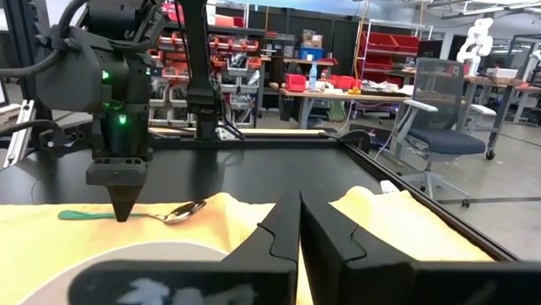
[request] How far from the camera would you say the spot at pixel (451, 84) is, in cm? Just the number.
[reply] 240.5
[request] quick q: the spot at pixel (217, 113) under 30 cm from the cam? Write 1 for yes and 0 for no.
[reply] 0
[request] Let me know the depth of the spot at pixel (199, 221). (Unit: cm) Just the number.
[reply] 37.6
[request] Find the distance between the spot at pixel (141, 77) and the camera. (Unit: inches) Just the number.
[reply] 13.0
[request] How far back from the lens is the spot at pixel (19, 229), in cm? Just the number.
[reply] 33.5
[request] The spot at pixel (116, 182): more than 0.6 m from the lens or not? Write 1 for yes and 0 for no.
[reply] 0
